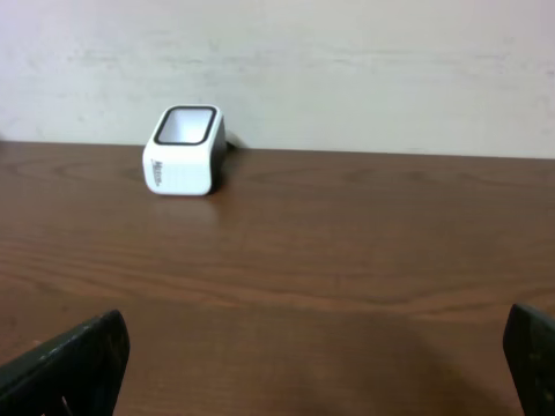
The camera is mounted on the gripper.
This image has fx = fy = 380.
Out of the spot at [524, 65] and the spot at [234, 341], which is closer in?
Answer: The spot at [234, 341]
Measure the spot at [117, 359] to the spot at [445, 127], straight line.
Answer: Roughly 0.561 meters
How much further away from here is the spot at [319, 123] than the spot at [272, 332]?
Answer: Roughly 0.274 meters
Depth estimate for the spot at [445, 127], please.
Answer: Roughly 0.545 meters
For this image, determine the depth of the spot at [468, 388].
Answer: Roughly 0.246 meters
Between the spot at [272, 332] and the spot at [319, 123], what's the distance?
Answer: Roughly 0.366 meters
